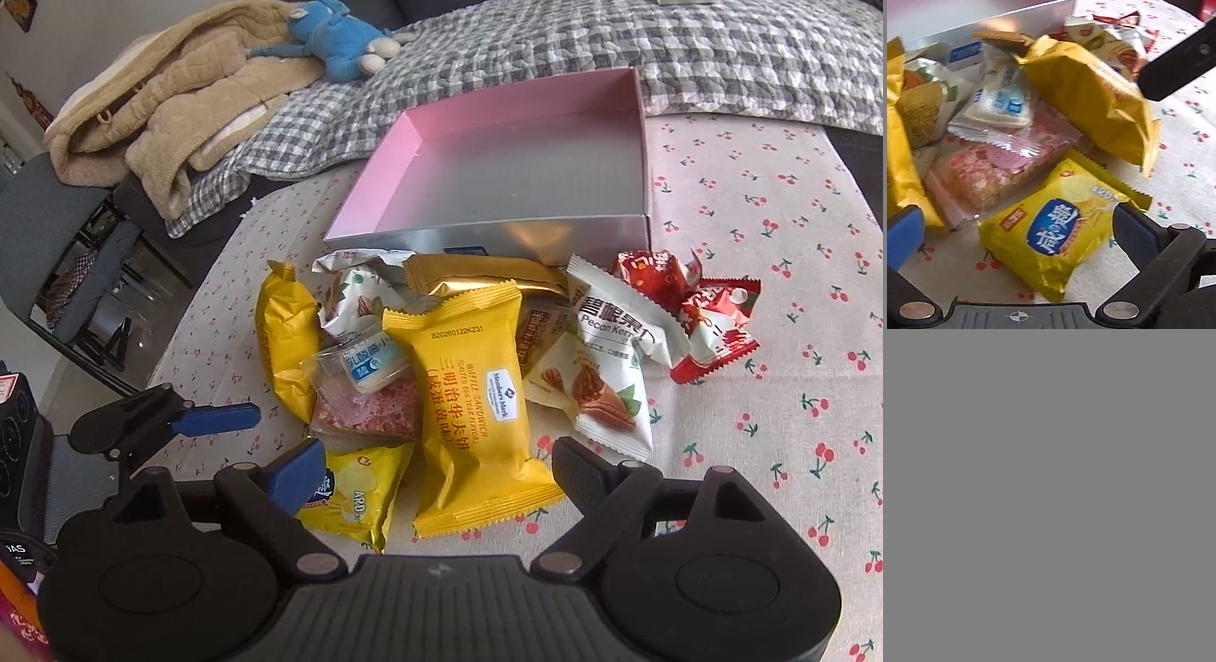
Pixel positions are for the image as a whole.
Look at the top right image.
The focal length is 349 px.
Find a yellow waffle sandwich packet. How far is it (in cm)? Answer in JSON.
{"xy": [1089, 101], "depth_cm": 22.2}
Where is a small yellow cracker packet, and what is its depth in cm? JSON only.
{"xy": [1057, 245], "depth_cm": 16.7}
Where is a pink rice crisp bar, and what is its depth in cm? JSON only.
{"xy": [991, 170], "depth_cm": 19.9}
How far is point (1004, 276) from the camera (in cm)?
18.3
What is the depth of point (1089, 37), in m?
0.284
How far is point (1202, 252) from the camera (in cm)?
8.4
